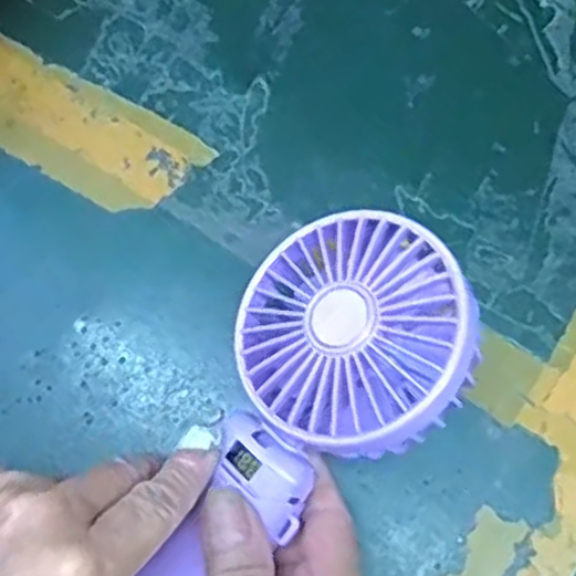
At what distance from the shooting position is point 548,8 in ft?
1.301

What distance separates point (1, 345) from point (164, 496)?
0.126 meters

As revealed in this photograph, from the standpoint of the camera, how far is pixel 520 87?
1.275ft

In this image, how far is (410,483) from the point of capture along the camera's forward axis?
0.344m

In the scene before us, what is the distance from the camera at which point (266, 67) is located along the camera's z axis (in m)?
0.388

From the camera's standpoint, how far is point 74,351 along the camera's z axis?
35.8 cm

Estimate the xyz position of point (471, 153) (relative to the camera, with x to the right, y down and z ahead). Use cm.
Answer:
(8.4, -6.2, 38.0)

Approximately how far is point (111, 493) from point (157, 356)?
9.6cm

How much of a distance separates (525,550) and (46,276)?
0.761 feet

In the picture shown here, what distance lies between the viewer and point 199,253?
36.8 cm

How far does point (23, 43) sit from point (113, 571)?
26.0cm

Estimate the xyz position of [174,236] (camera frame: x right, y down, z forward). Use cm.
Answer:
(-5.1, -2.3, 37.1)

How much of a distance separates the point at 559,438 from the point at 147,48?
0.838ft

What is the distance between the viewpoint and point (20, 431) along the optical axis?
35.0 cm

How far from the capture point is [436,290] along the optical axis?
285mm

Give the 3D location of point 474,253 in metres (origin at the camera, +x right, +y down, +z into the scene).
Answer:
(0.082, -0.015, 0.368)

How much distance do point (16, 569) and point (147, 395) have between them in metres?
0.124

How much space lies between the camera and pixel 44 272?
1.211 feet
